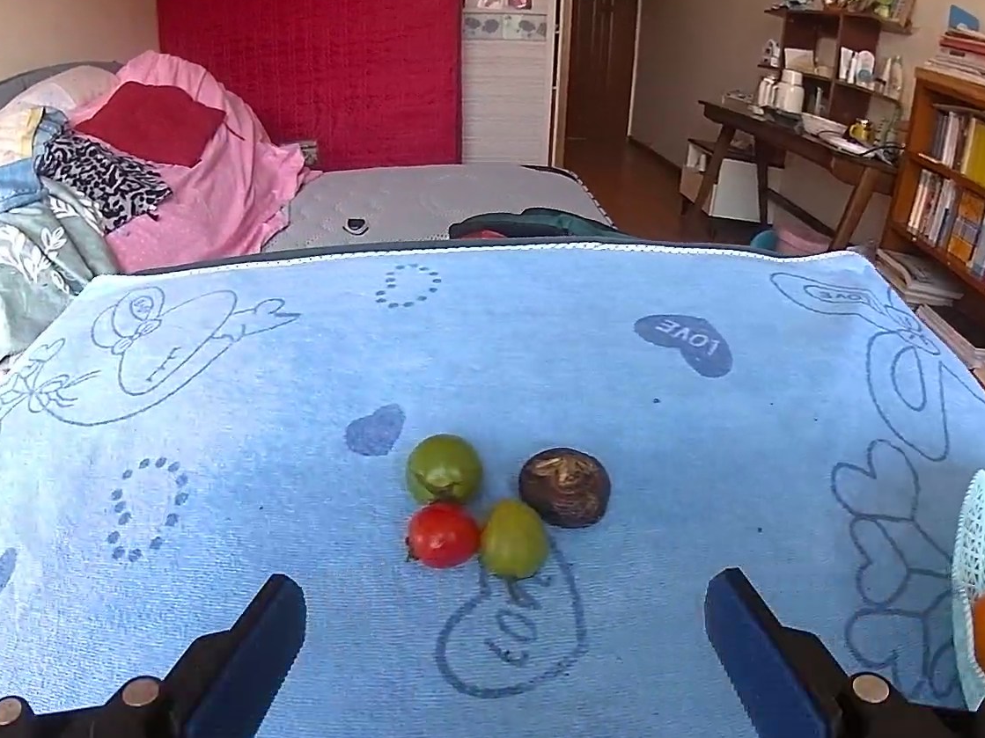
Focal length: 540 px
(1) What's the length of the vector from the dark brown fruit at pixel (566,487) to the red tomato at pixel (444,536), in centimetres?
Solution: 5.7 centimetres
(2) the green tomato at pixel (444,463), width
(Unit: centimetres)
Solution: 3.3 centimetres
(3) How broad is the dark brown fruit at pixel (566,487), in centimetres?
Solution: 4.1 centimetres
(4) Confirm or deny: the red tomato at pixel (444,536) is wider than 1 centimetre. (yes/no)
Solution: yes
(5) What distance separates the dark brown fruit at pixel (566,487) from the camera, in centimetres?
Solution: 23.3 centimetres
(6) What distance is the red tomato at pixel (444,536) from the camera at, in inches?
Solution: 8.4 inches
